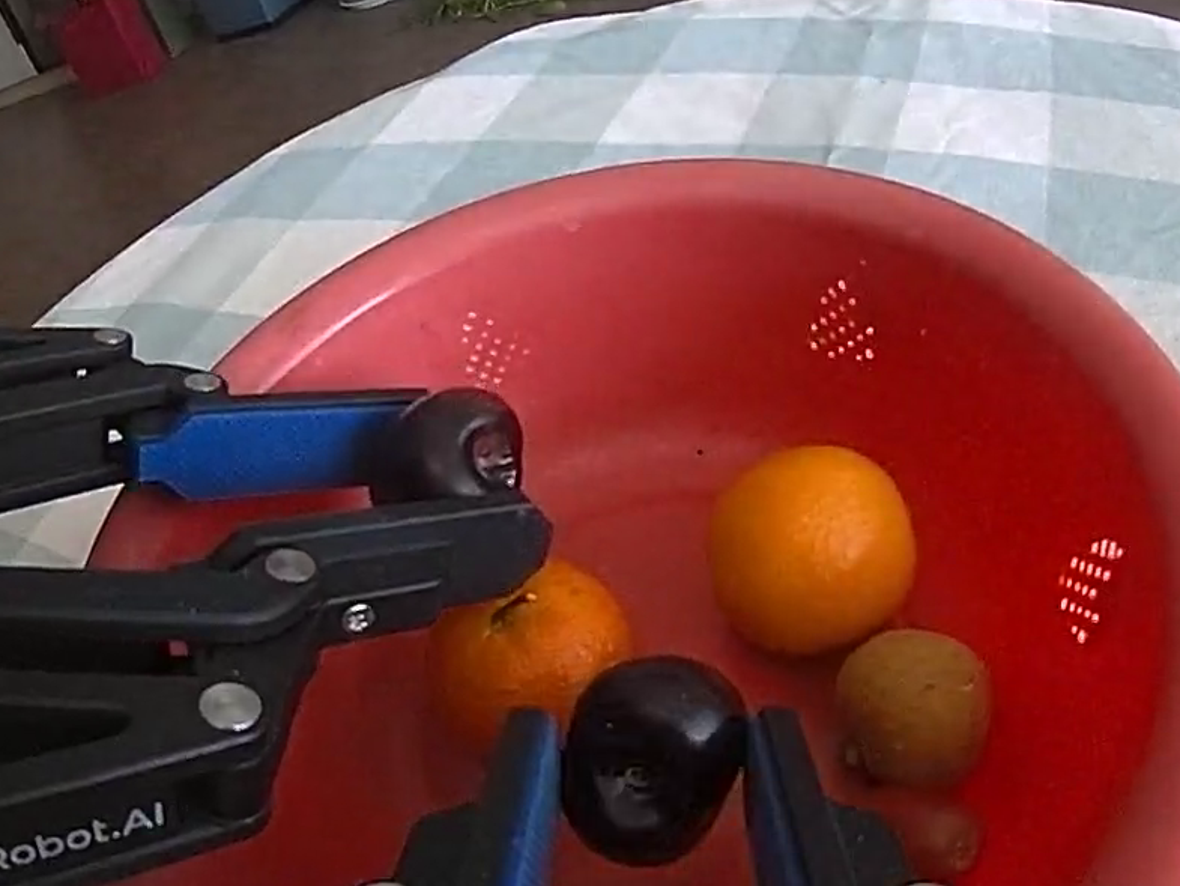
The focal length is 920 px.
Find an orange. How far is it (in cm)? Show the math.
Location: (813, 552)
Edges: (709, 565), (913, 534)
Span in the image = sqrt((913 - 709)^2 + (565 - 534)^2) = 206 px
Real span ≈ 3.7 cm
Depth = focal length * real span / span in the image = 920 * 3.7 / 206 = 16.5 cm
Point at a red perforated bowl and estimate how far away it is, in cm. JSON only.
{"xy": [672, 322], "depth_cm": 20.5}
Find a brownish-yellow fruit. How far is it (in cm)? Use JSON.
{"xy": [914, 695], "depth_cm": 14.4}
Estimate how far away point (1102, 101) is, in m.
0.28
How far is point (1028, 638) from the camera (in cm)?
15.2
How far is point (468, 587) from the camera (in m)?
0.14
